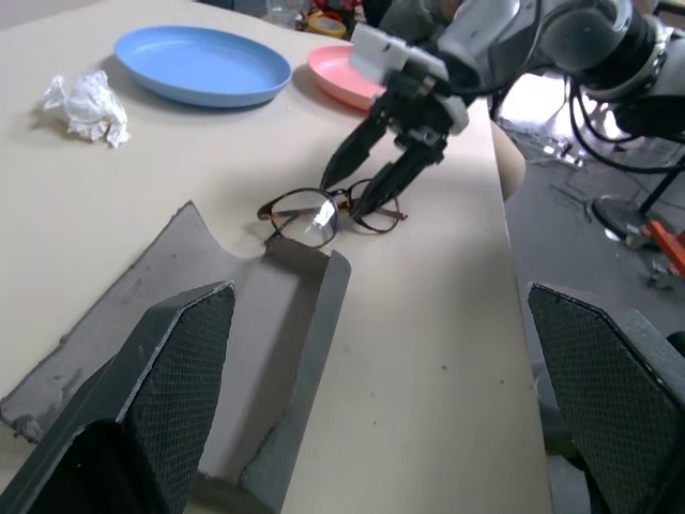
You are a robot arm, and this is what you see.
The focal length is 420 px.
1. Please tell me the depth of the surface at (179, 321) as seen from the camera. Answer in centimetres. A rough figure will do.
Around 7 cm.
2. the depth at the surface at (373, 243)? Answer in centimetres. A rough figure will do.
About 34 cm.
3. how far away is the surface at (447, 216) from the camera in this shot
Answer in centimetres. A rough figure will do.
39 cm, roughly.
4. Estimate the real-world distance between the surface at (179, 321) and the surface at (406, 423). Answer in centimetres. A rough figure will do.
I get 19 cm.
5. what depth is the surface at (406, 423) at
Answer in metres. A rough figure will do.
Estimated at 0.23 m.
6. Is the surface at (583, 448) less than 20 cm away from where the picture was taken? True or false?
true
